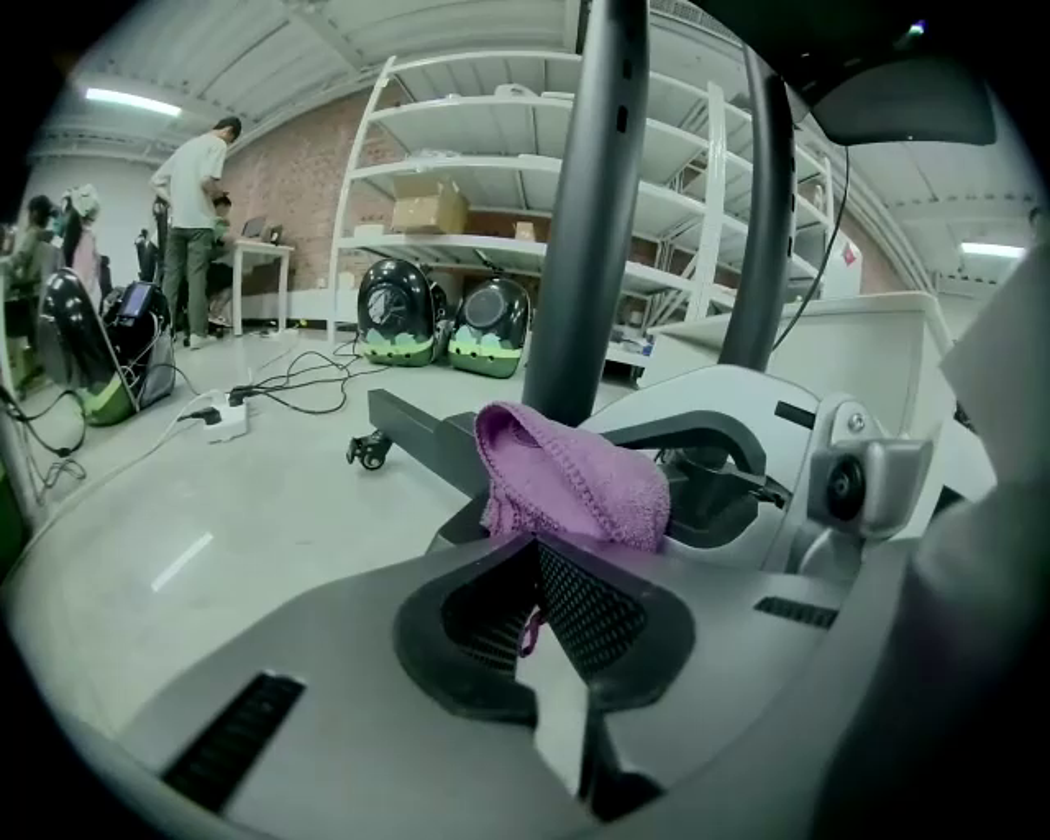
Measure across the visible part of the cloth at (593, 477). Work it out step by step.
Physical size: about 7.3 cm
Endpoints: (488, 472), (667, 482)
Size in pixels = sqrt((667 - 488)^2 + (482 - 472)^2) = 179 px
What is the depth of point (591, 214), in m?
0.110
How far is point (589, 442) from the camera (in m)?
0.098
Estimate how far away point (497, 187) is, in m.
1.126
